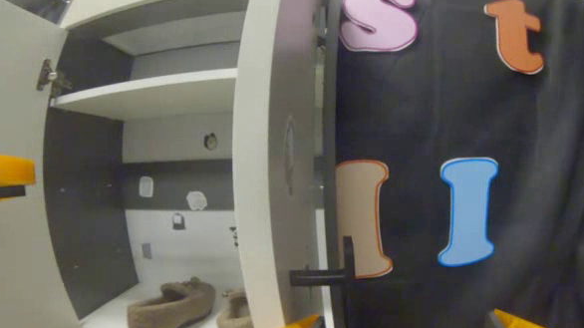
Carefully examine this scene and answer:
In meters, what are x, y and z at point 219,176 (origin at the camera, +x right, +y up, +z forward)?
(-0.156, -0.028, 0.674)

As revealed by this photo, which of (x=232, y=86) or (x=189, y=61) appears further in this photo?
(x=189, y=61)

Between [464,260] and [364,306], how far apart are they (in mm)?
266

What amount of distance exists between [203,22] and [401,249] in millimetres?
651

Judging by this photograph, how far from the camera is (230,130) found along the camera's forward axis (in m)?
0.679

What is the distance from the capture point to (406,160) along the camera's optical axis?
0.622 metres

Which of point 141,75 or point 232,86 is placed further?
point 141,75

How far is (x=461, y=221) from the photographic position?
2.004 feet

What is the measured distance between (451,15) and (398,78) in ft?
0.803

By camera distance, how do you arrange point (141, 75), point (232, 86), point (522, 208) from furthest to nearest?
point (141, 75) > point (522, 208) > point (232, 86)

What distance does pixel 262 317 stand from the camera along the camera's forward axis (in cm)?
13.8

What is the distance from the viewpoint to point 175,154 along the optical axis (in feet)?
2.261

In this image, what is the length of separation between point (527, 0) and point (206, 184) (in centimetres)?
99.1

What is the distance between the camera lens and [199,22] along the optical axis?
515mm

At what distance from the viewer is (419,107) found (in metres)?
0.618

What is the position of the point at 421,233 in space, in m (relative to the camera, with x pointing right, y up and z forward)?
(0.271, -0.171, 0.627)

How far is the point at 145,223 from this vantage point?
690mm

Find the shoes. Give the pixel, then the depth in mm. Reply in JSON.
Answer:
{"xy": [169, 309], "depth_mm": 468}
